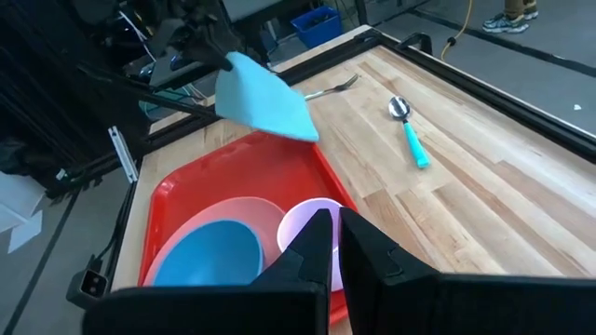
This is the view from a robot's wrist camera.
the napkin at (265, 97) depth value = 20.0 inches.
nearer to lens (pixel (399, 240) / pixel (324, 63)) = Pixel (399, 240).
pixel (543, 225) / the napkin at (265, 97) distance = 16.6 inches.
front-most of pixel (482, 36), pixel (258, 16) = Pixel (258, 16).
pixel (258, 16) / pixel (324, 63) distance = 14.8 inches.
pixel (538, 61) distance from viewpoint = 72.9 inches.
